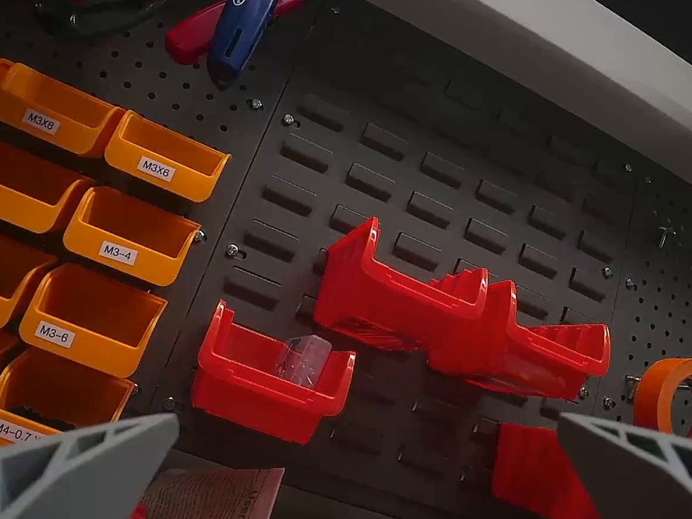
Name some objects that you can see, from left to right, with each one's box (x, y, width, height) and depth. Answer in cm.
- orange plastic bin: [20, 264, 147, 113]; 47.2 cm
- red plastic bin: [192, 301, 163, 143]; 37.4 cm
- red plastic bin: [314, 217, 174, 134]; 43.7 cm
- red plastic bin: [427, 281, 183, 119]; 45.7 cm

